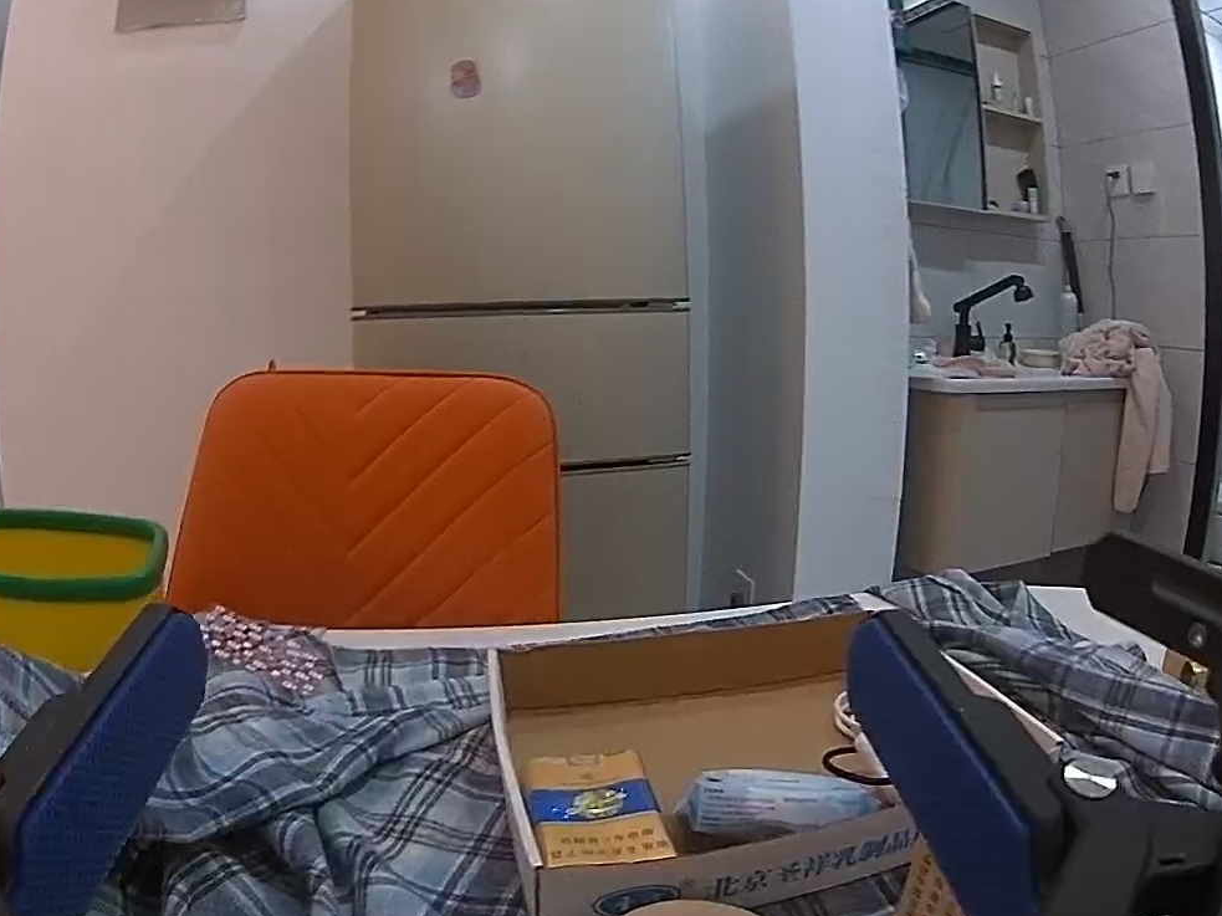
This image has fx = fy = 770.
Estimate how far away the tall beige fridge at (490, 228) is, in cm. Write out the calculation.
True size ≈ 50.9 cm
Opposite edges: (354, 231), (684, 226)
Size in the image = √((684 − 354)² + (231 − 226)²) = 330 px
Depth = focal length × true size ÷ size in the image = 770 × 50.9 ÷ 330 = 118.8 cm
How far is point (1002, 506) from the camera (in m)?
1.395
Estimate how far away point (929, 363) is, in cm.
160.2
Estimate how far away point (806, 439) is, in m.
1.310
